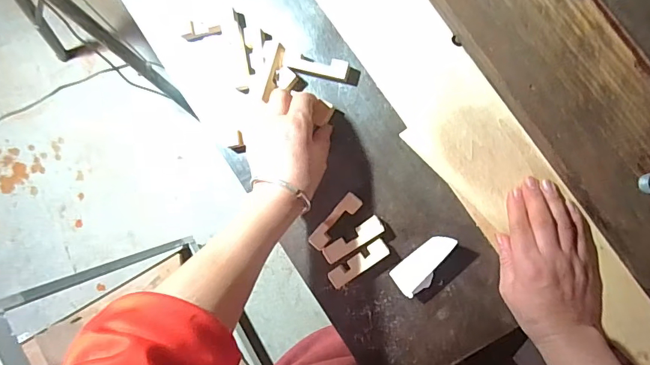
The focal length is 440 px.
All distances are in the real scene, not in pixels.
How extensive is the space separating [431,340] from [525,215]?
0.187 m

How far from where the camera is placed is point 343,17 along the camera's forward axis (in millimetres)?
544

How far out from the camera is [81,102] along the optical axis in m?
1.441

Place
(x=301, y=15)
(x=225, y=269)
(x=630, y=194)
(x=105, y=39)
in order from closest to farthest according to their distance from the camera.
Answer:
1. (x=225, y=269)
2. (x=630, y=194)
3. (x=301, y=15)
4. (x=105, y=39)

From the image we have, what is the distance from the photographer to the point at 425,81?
0.521 metres

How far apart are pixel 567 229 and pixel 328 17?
367 mm

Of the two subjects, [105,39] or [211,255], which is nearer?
[211,255]

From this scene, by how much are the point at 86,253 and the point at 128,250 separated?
159mm

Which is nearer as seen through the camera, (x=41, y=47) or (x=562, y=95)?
(x=562, y=95)

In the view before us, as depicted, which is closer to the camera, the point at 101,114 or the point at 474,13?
the point at 474,13

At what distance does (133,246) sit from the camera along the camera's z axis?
4.665ft

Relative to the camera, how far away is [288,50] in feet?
1.769

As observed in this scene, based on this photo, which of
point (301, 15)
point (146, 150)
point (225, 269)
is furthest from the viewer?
point (146, 150)

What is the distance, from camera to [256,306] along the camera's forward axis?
1.368 metres

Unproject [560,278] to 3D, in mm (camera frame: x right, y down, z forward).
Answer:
(239, 98, 450)

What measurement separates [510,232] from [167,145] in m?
1.155

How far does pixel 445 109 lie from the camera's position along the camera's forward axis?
51.3 cm

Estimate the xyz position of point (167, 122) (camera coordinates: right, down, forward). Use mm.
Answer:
(-489, -188, 1376)

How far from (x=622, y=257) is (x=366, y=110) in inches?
12.82

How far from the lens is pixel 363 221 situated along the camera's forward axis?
52.9cm

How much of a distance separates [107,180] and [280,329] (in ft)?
2.417

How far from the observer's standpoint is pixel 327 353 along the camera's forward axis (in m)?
0.631

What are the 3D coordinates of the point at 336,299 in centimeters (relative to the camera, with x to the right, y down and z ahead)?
(1.4, 14.4, 54.6)
